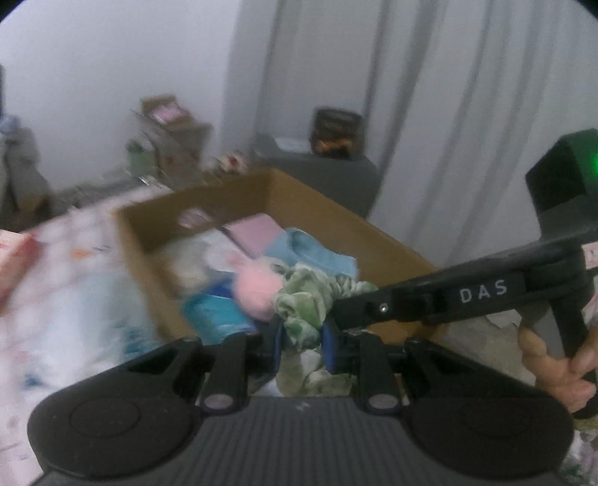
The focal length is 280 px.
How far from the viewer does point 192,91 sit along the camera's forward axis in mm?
1424

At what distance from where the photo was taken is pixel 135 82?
125.9 cm

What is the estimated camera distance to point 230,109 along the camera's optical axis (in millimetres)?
1388

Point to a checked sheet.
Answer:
(67,284)

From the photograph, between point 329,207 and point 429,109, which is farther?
point 429,109

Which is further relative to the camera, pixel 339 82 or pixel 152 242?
pixel 339 82

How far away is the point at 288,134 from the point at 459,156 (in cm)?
92.0

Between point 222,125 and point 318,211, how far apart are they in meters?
1.301

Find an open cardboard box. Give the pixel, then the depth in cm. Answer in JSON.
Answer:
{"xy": [377, 239], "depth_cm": 35.8}

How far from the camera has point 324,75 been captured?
3.864 feet

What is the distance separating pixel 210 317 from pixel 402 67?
1154 millimetres

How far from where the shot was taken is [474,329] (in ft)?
3.300

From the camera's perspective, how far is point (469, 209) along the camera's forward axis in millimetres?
1012

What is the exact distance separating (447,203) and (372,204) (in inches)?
14.16

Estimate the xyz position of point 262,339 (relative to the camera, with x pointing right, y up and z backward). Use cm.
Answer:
(-1.6, -3.3, -10.3)

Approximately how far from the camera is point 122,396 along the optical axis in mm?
52

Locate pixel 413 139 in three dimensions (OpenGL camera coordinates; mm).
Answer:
(449, 466, -1008)

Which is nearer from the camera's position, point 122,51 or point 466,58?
point 466,58

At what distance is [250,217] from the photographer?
1.552 ft
